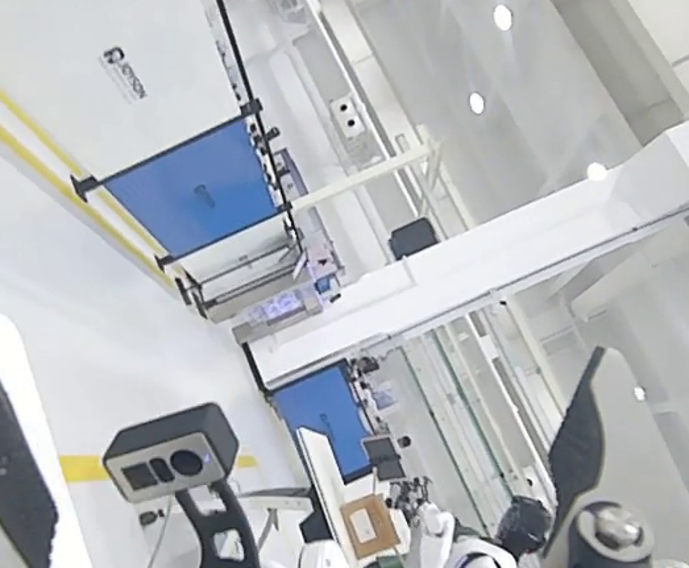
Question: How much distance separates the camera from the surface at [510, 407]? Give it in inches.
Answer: 267.4 in.

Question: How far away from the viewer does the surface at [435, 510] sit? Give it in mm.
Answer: 2541 mm.

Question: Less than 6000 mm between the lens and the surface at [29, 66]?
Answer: Yes.

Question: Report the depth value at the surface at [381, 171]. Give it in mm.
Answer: 6517 mm.

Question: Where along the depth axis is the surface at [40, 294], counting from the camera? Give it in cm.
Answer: 246.6 cm.

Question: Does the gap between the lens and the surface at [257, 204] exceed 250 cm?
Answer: Yes.

